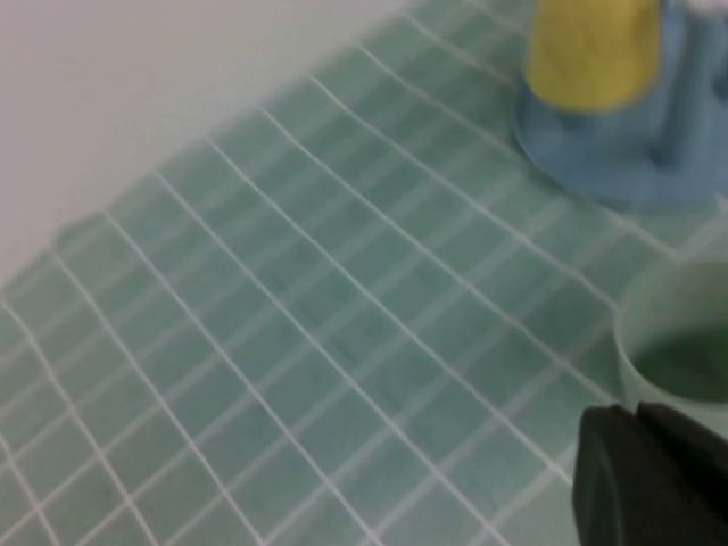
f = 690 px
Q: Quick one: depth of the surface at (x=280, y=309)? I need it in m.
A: around 0.470 m
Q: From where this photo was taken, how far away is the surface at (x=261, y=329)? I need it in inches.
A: around 18.3 in
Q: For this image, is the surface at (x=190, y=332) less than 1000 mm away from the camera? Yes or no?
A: yes
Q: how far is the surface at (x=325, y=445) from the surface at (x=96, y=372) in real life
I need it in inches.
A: around 7.3 in
